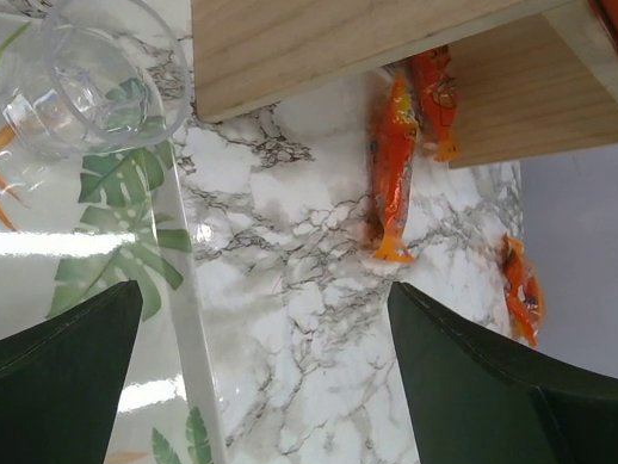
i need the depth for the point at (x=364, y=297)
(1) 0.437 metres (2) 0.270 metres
1
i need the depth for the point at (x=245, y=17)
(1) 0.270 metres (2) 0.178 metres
1
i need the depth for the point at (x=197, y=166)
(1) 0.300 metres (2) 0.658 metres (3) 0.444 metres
1
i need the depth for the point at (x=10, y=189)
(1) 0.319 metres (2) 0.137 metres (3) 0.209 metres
3
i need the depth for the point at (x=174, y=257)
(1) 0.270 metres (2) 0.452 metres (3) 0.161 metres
1
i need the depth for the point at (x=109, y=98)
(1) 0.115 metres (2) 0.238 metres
2
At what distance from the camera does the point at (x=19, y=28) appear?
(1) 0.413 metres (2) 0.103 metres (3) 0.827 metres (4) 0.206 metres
4
